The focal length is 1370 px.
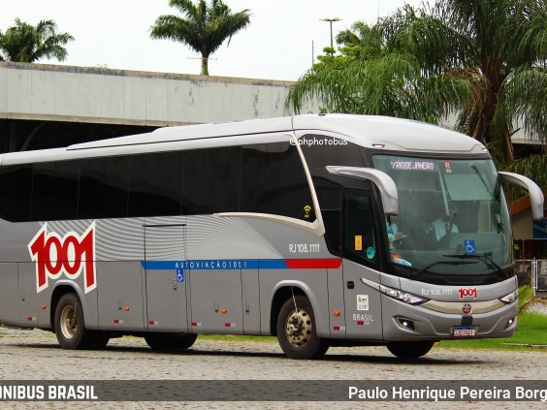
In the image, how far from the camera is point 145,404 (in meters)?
13.1

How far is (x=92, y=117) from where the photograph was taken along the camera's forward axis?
46.1 m

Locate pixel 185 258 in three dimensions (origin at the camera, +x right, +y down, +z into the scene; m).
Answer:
(-1.42, 0.86, 22.05)

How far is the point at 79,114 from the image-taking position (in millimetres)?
45816

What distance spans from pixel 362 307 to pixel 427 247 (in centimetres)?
123

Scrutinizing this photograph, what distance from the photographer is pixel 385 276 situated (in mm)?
18750

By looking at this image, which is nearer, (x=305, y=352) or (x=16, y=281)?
(x=305, y=352)

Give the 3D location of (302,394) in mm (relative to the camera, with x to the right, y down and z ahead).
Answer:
(293, 1944, 13981)

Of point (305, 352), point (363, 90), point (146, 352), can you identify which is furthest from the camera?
point (363, 90)

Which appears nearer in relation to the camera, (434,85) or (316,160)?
(316,160)

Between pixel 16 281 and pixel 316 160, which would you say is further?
pixel 16 281

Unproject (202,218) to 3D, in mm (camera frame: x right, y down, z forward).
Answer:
(-1136, 216, 21772)

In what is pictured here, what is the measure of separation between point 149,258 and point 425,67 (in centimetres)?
1176

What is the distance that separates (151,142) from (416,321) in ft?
21.8

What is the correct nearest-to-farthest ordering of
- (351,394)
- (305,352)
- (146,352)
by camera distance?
(351,394) → (305,352) → (146,352)

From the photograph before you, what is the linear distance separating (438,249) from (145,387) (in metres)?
5.60

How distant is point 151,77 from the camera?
154ft

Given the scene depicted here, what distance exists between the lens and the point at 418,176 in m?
19.4

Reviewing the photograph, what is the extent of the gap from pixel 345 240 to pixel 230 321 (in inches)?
110

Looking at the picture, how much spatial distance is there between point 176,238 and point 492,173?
17.4 ft

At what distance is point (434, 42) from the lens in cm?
3194

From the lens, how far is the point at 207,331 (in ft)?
71.1

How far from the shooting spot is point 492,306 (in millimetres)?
19061
